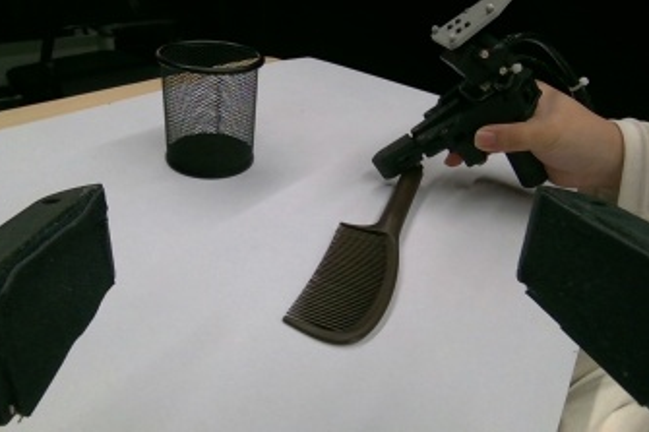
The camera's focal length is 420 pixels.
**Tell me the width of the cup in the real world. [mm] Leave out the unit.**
74

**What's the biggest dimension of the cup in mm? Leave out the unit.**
125

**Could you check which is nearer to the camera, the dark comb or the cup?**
dark comb

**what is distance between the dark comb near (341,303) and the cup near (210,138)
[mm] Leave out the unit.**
178

